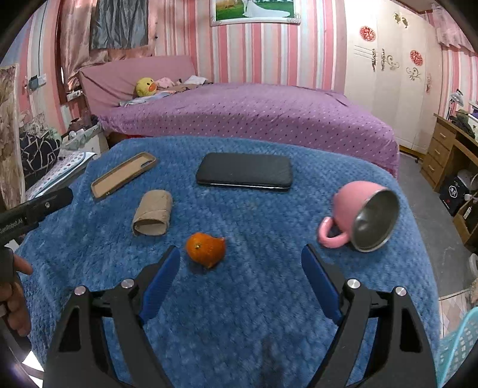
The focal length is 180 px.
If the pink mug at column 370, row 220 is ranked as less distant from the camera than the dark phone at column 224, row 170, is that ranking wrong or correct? Correct.
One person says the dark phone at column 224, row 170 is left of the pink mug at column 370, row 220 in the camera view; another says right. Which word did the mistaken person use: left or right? Right.
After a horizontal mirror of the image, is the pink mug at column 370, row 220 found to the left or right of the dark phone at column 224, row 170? Left.
